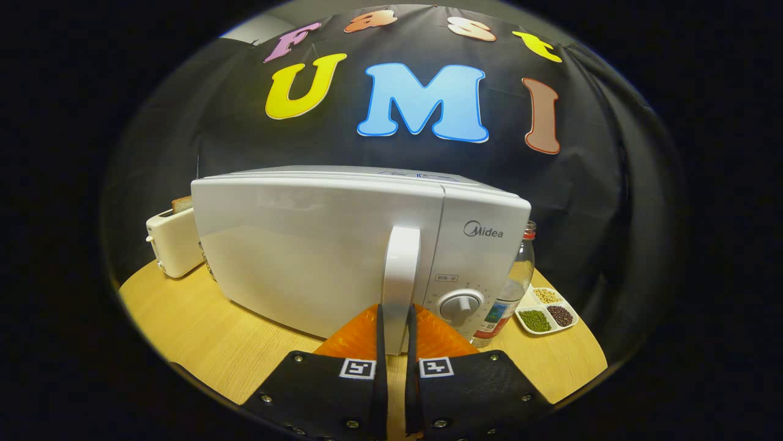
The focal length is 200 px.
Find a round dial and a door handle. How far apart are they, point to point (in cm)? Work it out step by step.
Round dial: pixel (461, 307), depth ≈ 14.4 cm
Door handle: pixel (400, 270), depth ≈ 11.6 cm
Difference in the image plane ≈ 6.6 cm
Depth difference = 14.4 - 11.6 = 2.8 cm
Straight-line distance = sqrt(difference in the image plane^2 + depth difference^2) = sqrt(6.6^2 + 2.8^2) = 7.2 cm
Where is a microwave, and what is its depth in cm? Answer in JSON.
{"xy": [318, 251], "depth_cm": 14.2}
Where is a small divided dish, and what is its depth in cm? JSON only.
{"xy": [546, 311], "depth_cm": 26.2}
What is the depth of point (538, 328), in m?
0.23
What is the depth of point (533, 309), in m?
0.28
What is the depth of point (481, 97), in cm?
38.7
